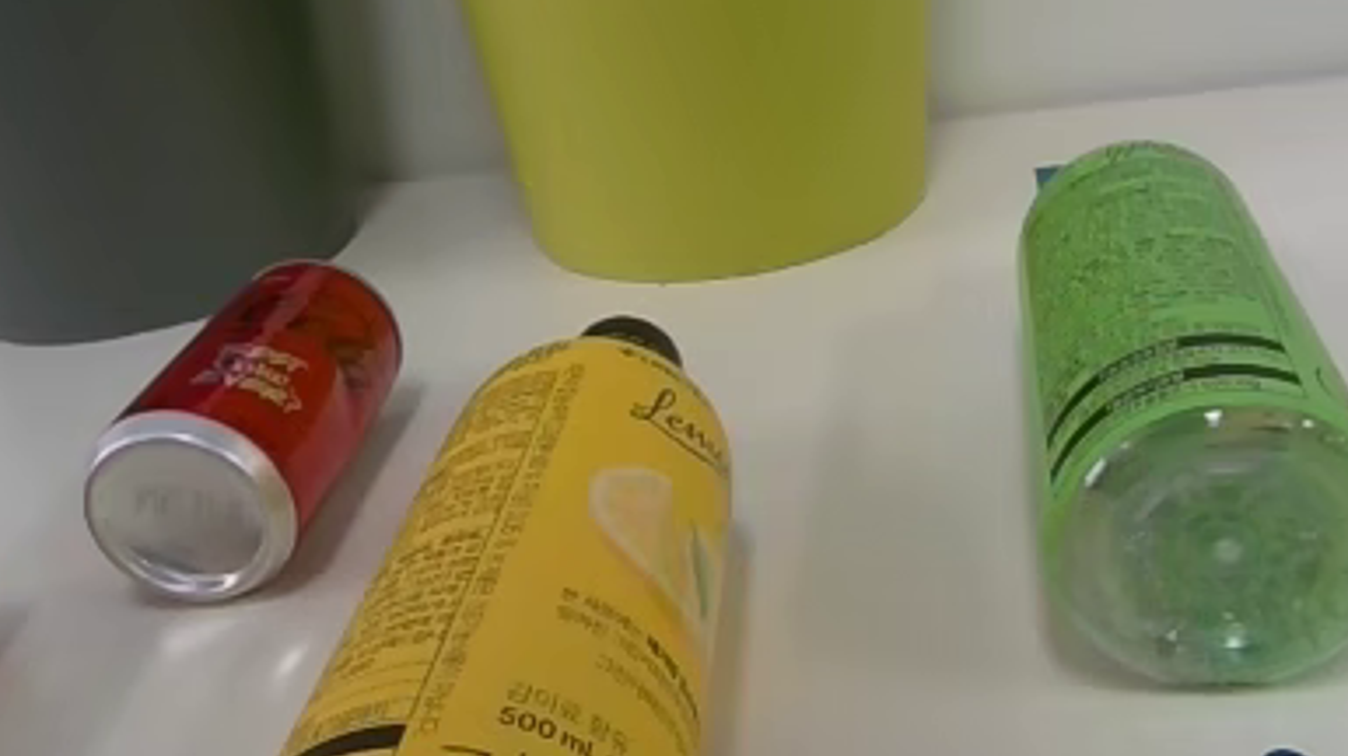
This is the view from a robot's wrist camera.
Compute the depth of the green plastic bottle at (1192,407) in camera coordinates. 23.8 centimeters
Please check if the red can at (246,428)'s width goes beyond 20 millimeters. yes
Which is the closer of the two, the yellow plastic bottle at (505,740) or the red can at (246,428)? the yellow plastic bottle
